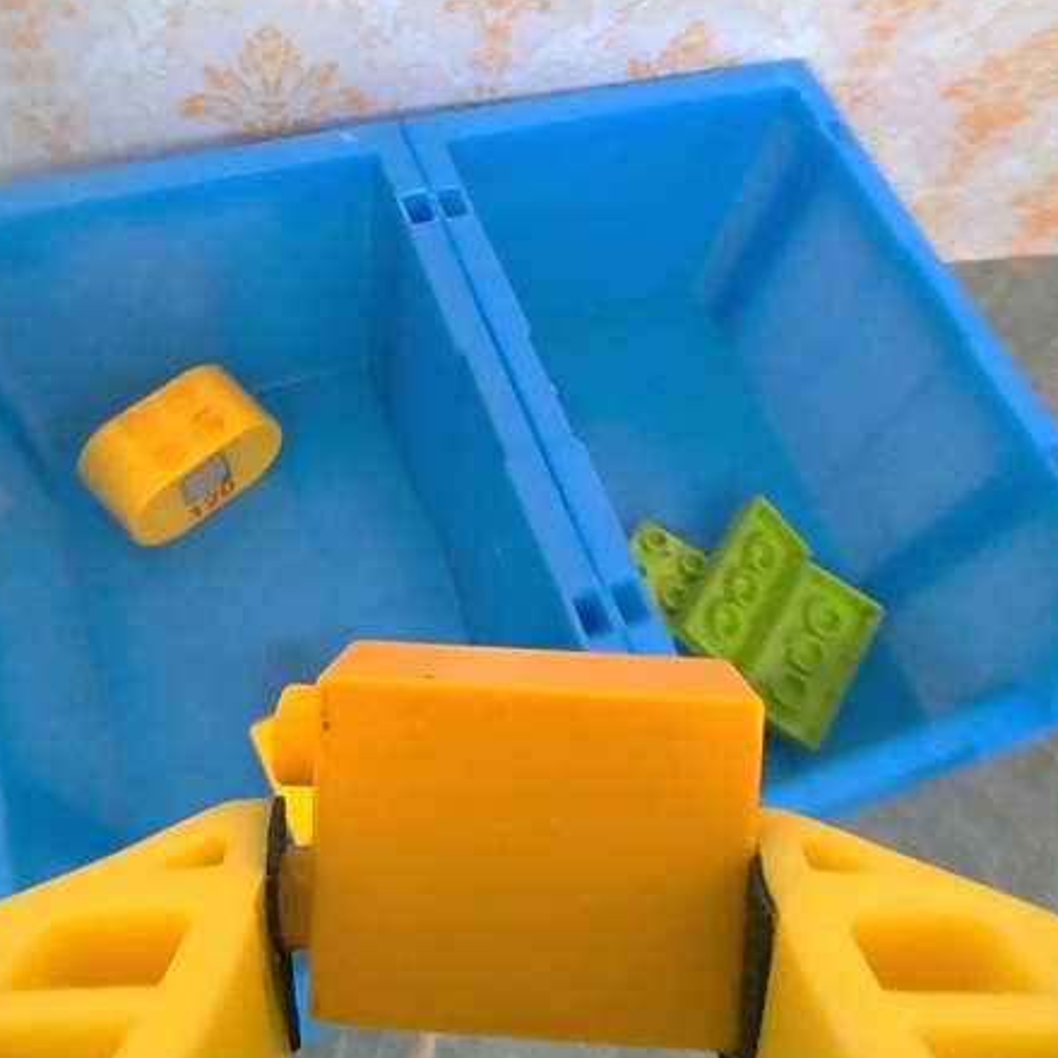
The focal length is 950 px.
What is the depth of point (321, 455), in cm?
36.3
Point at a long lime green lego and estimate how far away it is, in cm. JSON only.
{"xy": [804, 664], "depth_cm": 33.7}
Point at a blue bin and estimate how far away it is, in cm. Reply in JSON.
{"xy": [729, 323], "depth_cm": 40.7}
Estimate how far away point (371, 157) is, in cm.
29.1
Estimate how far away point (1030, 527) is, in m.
0.28
